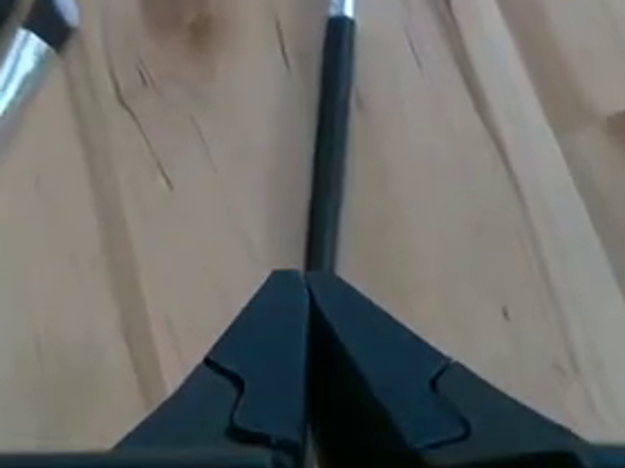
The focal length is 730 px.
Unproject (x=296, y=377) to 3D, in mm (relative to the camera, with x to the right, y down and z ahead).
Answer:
(-2, 14, 74)

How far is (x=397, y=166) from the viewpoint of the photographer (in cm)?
14.9

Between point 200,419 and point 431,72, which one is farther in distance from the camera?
point 431,72

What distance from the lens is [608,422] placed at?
0.137 metres

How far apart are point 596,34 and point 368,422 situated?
0.111m

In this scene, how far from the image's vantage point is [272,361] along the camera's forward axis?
7.6cm

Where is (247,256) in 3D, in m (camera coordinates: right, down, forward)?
(-0.013, 0.004, 0.147)

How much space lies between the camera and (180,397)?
0.068m

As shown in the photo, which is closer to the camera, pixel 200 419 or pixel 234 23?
pixel 200 419

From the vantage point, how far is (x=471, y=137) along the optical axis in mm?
150

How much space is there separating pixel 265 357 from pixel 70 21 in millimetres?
114

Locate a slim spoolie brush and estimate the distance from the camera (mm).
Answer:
(332, 36), 154 mm

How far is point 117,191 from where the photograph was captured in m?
0.152

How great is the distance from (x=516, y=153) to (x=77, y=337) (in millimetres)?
96

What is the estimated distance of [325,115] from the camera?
150 millimetres

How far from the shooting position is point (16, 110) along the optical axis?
157 mm

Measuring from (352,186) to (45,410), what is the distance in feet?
0.249
